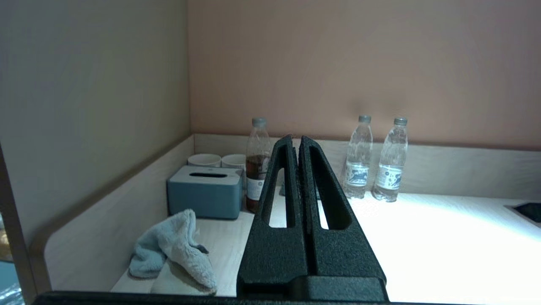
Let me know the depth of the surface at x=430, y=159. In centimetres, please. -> Roughly 78.1 cm from the viewpoint.
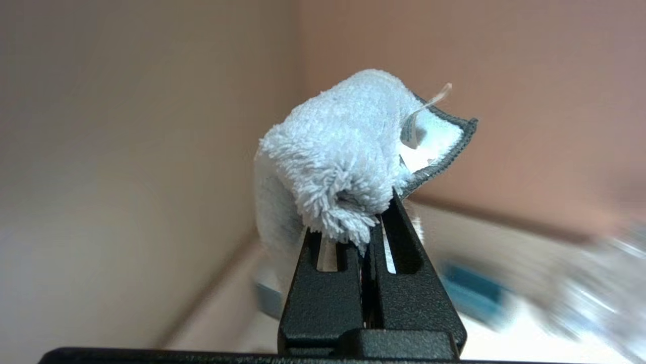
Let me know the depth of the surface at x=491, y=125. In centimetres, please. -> Roughly 42.7 cm from the viewpoint.
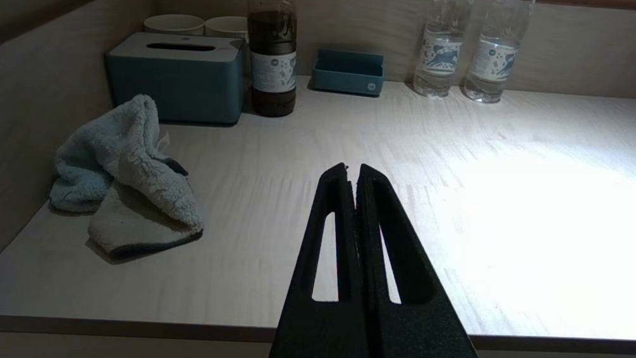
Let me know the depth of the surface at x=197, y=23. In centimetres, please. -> Roughly 63.7 cm from the viewpoint.
